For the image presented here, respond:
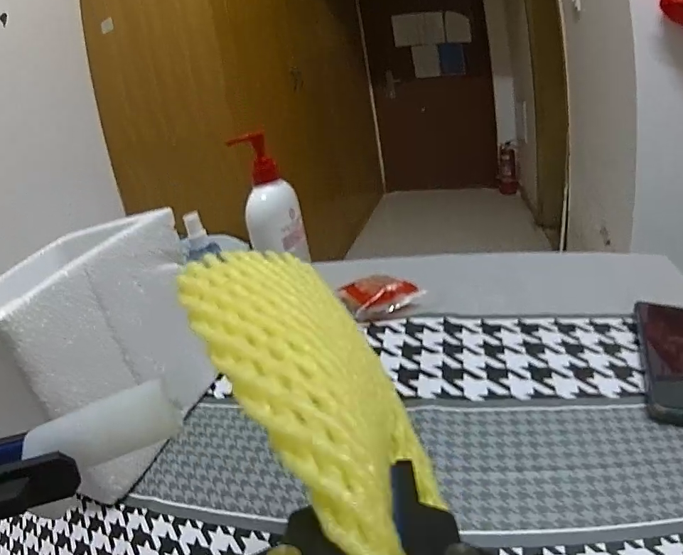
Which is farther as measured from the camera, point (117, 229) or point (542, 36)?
point (542, 36)

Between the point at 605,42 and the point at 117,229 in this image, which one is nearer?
the point at 117,229

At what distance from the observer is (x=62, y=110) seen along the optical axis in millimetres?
1311

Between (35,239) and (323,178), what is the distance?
1.53 meters

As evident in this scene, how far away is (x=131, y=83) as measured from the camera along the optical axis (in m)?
1.42

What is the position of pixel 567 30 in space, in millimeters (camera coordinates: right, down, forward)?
(941, -1145, 1510)

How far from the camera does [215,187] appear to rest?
1.55 m

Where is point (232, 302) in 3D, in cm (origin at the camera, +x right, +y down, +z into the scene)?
(-3.0, 0.6, 11.7)

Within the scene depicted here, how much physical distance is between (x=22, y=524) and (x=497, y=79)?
396.0 centimetres

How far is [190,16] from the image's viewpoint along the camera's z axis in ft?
4.17

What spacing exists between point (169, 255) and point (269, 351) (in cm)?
26.3

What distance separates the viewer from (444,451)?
0.857ft

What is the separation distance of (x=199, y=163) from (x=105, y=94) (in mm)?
542

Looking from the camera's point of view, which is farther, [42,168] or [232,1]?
[232,1]

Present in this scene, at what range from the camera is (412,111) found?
3.64m

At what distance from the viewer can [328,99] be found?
98.58 inches

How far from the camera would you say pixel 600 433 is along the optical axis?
24.4 centimetres

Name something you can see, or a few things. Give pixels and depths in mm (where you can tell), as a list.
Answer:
- phone (682, 364): 269 mm
- yellow foam net (313, 403)
- pump bottle (275, 218): 408 mm
- table (618, 445): 230 mm
- red packet (380, 293): 429 mm
